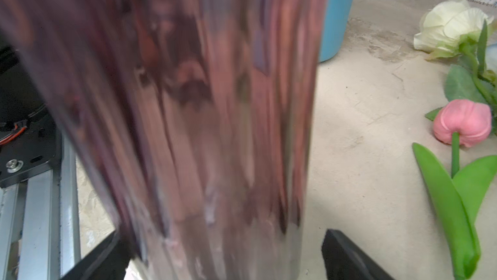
Query: How far from the tips of my gripper is the pink tulip at (464, 116)?
1. 24 cm 2. 51 cm
Result: 1. 24 cm
